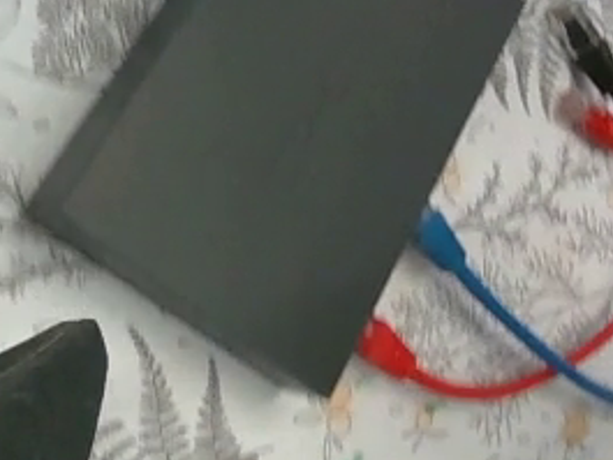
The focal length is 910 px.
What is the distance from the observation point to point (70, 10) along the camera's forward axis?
24.7 cm

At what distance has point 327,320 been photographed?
268mm

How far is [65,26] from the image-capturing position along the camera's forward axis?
0.246 meters

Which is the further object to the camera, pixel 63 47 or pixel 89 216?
pixel 63 47

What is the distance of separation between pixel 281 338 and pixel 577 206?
175mm

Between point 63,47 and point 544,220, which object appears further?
point 544,220

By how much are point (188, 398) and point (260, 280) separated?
0.044 meters

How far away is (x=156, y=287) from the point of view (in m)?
0.239

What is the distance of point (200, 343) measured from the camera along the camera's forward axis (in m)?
0.271

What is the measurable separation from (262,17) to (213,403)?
11.4cm

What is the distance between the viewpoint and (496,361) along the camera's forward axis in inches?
13.68

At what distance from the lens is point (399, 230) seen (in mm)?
284

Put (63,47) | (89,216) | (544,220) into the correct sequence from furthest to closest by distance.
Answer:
(544,220) → (63,47) → (89,216)

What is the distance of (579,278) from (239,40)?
20.0 centimetres

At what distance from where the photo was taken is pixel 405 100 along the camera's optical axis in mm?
285

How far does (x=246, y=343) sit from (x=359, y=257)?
0.151 ft

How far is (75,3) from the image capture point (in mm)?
247

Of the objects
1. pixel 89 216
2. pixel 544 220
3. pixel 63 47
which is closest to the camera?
pixel 89 216

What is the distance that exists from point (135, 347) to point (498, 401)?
0.155 meters

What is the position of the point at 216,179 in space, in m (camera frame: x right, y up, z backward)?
(-0.024, 0.013, -0.244)

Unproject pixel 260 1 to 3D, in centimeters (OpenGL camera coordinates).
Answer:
(-1.2, 6.3, -25.2)

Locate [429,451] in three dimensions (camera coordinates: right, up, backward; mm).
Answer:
(45, -81, -327)
